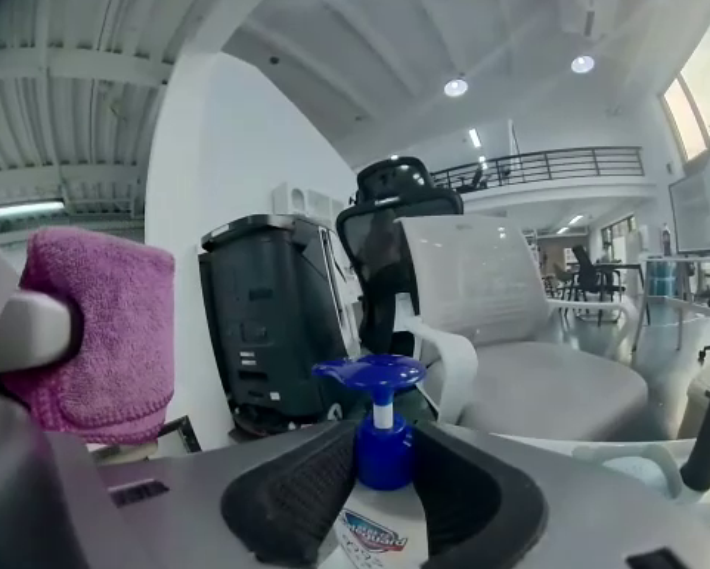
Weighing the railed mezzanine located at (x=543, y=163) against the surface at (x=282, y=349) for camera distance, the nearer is the surface at (x=282, y=349).
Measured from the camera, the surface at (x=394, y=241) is 844 mm away.
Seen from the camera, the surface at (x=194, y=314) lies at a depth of 994 mm.
